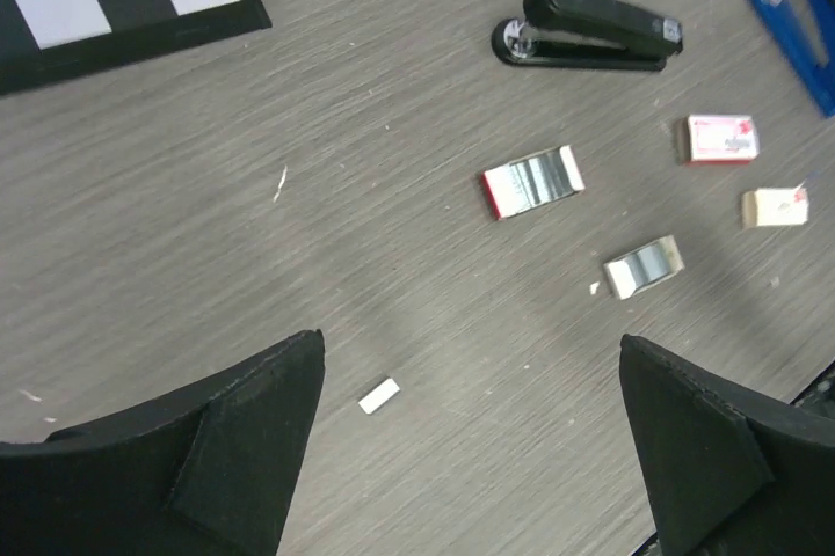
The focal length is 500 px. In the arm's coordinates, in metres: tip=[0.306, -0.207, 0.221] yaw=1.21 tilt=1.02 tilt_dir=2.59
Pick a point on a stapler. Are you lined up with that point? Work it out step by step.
Stapler: at (582, 26)
Spot straight below the gripper: (385, 341)
Offset right in the image ≈ 0.123 m
Offset up in the image ≈ 0.217 m
Image right, in the arm's axes = (cos(yaw), sin(yaw)) = (cos(1.21), sin(1.21)) = (0.353, 0.936)
Image up, in the arm's axes = (-sin(yaw), cos(yaw)) = (-0.936, 0.353)
Move = offset right * image right + offset up * image up = 0.123 * (0.353, 0.936) + 0.217 * (-0.936, 0.353) = (-0.160, 0.192) m
New position = tip + move = (0.306, -0.207) + (-0.160, 0.192) = (0.146, -0.015) m
Length of the move = sqrt((-0.160)^2 + 0.192^2) = 0.250 m
Lined up (within 0.02 m)? 0.250 >= 0.02, so no
